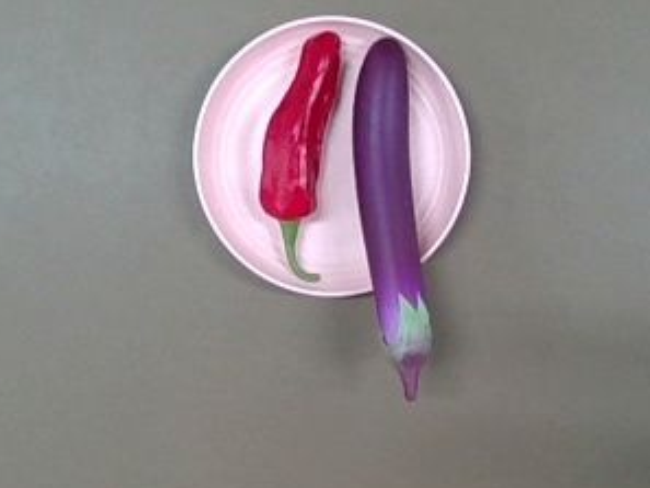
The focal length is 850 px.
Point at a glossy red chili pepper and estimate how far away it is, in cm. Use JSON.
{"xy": [294, 143], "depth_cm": 59.4}
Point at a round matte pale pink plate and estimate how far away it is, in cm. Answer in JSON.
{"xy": [241, 101], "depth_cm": 61.1}
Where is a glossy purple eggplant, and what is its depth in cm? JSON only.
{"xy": [381, 88], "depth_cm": 58.3}
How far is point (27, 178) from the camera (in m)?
0.627
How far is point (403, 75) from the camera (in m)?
0.593
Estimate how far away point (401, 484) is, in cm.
66.4
